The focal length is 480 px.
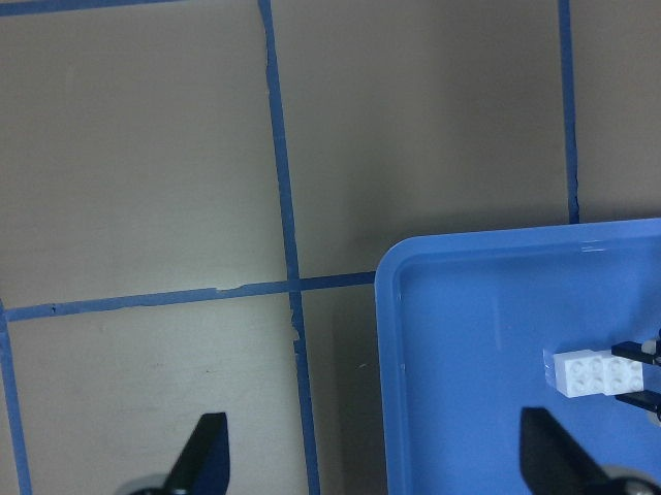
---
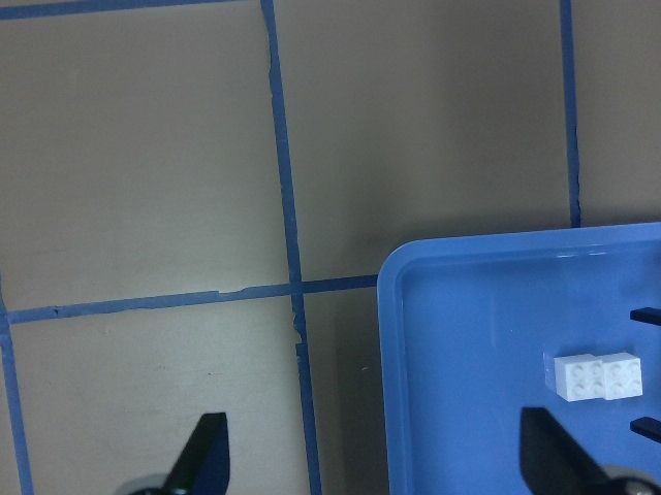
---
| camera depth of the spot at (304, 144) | 389 millimeters. |
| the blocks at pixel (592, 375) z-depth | 392 millimeters. |
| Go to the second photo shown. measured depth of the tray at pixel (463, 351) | 406 millimeters. |
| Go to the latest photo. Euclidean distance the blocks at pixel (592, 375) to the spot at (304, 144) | 302 millimeters. |
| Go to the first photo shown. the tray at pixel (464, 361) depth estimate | 406 millimeters. |
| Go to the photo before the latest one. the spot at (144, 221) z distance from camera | 386 millimeters. |
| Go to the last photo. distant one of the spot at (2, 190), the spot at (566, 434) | The spot at (2, 190). |
